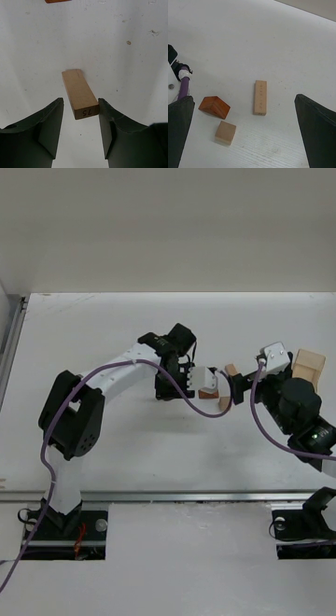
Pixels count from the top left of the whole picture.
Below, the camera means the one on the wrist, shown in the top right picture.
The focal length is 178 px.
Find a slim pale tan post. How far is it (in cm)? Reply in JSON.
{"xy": [260, 97], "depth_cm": 37.3}
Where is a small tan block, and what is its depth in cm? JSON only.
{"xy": [225, 132], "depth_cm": 31.2}
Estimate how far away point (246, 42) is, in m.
0.467
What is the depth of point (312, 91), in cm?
40.9
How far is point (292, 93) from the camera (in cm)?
40.1
